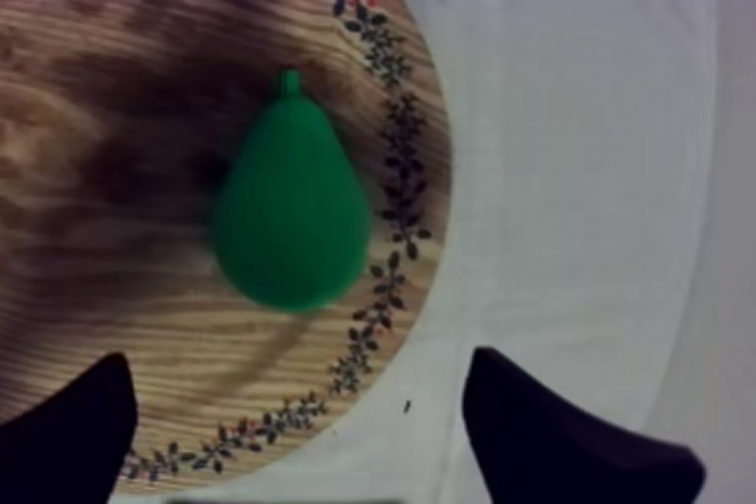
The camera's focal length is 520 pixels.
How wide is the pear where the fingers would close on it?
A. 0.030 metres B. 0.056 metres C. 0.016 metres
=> B
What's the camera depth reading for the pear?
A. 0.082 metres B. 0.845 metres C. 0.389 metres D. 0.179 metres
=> D
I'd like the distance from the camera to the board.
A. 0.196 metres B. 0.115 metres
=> A
